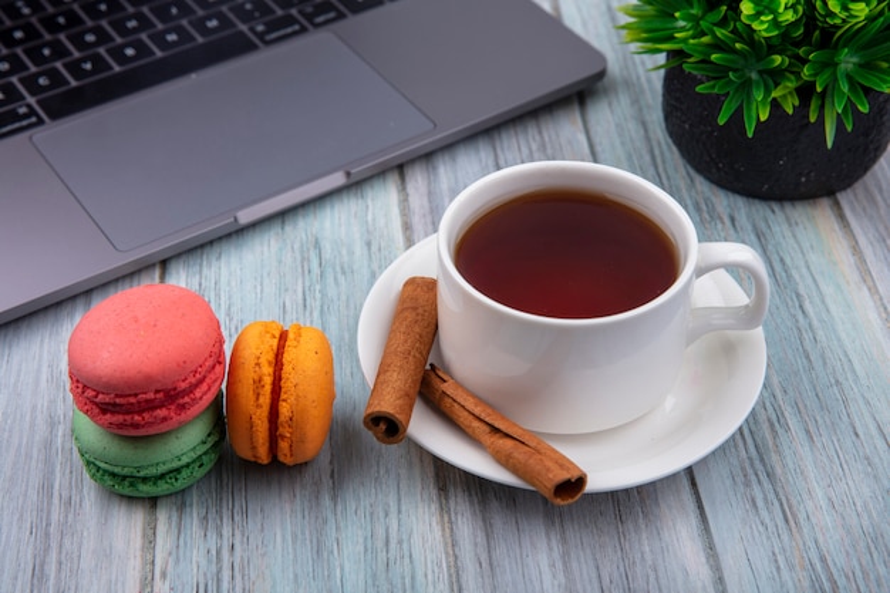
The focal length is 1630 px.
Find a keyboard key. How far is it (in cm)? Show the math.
Position in the image: (145, 74)
Endpoints: (43, 111), (250, 40)
Size in pixels = √((250 - 43)² + (111 - 40)²) = 219 px
Actual size ≈ 9.5 cm
Distance = focal length · actual size / size in pixels = 1630 · 9.5 / 219 = 70.7 cm
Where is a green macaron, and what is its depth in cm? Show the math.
Position in the image: (151, 454)
Endpoints: (81, 460), (221, 448)
Size in pixels = √((221 - 81)² + (460 - 448)²) = 141 px
Actual size ≈ 4.6 cm
Distance = focal length · actual size / size in pixels = 1630 · 4.6 / 141 = 53.2 cm
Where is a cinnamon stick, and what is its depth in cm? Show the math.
Position in the image: (506, 440)
Endpoints: (422, 377), (580, 495)
Size in pixels = √((580 - 422)² + (495 - 377)²) = 197 px
Actual size ≈ 6.4 cm
Distance = focal length · actual size / size in pixels = 1630 · 6.4 / 197 = 53.0 cm
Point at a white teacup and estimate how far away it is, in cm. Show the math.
Position in the image: (590, 346)
Endpoints: (440, 334), (767, 289)
Size in pixels = √((767 - 440)² + (334 - 289)²) = 330 px
Actual size ≈ 10.9 cm
Distance = focal length · actual size / size in pixels = 1630 · 10.9 / 330 = 53.8 cm
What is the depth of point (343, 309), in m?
0.629
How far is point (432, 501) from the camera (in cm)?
55.7
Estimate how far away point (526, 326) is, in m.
0.514
